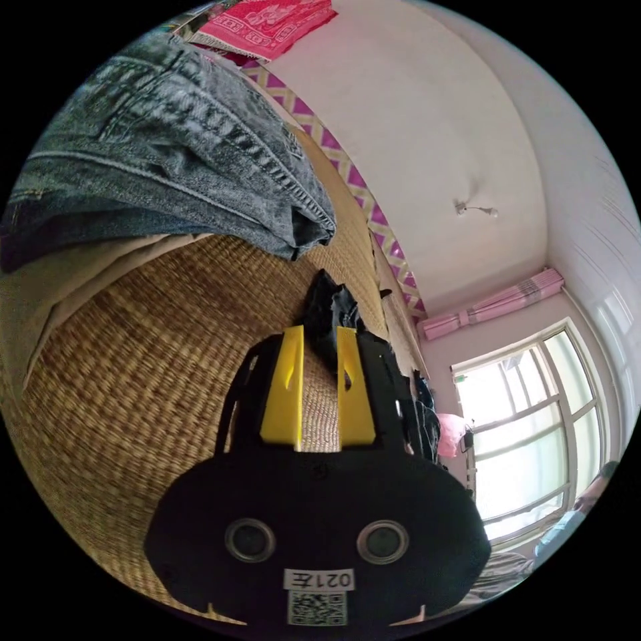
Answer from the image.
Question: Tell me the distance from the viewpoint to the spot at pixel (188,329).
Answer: Close to 12.1 cm.

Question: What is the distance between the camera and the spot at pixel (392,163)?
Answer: Maybe 125.1 cm.

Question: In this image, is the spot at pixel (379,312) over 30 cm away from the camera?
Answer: yes

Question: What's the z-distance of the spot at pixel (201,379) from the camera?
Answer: It's roughly 11.7 cm from the lens.

